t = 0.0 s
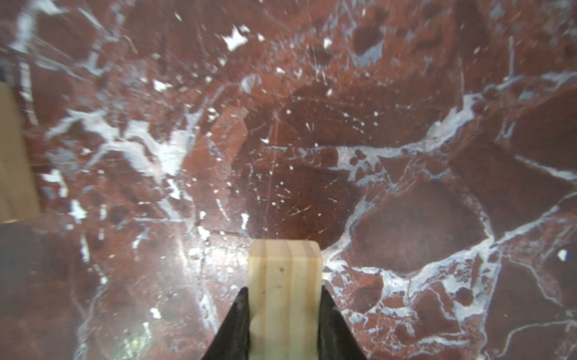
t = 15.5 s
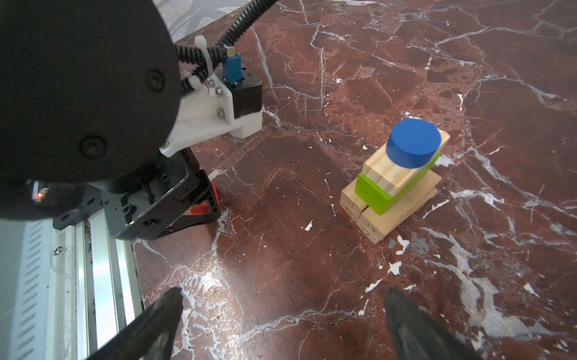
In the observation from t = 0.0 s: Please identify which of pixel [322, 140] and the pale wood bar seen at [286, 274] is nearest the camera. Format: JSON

{"result": "pale wood bar seen at [286, 274]"}

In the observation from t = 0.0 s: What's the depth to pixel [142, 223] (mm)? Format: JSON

{"result_mm": 133}

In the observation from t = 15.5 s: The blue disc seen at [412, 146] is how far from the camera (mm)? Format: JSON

{"result_mm": 134}

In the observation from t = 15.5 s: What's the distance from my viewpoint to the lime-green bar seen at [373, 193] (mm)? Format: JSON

{"result_mm": 162}

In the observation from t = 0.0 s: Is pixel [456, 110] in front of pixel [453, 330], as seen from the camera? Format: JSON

{"result": true}

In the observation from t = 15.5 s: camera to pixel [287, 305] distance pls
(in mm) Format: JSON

{"result_mm": 182}

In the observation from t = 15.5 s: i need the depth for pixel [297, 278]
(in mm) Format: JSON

{"result_mm": 191}

